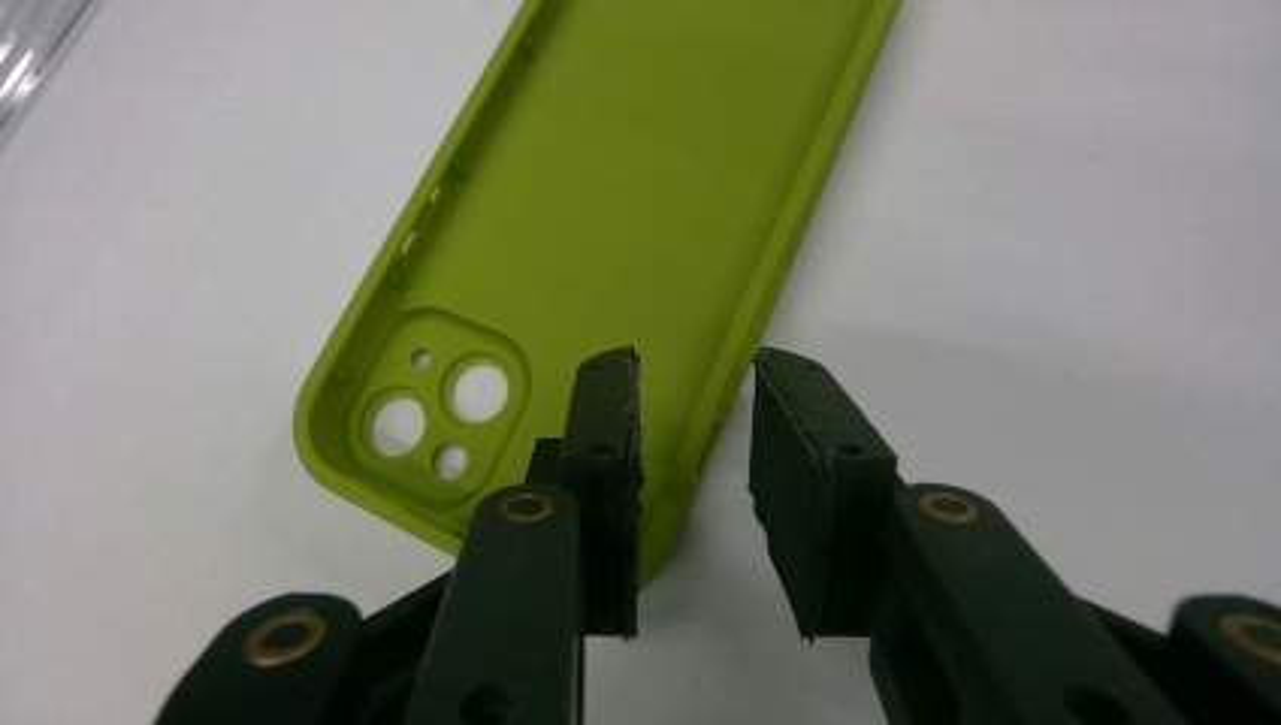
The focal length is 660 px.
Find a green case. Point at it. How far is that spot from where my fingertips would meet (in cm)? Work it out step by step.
Where the fingertips would meet: pixel (690, 412), depth ≈ 11.2 cm
Green case: pixel (599, 231), depth ≈ 13.8 cm
Ahead = object depth - fingertip depth = 13.8 - 11.2 = 2.6 cm
Right of the fingertips ≈ -1.7 cm
Down from the fingertips ≈ -3.6 cm
Straight-line distance = √(ahead² + right² + down²) = √(2.6² + (-1.7)² + (-3.6)²) = 4.8 cm
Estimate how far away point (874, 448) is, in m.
0.073
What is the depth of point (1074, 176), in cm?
12.7
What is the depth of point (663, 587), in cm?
12.0
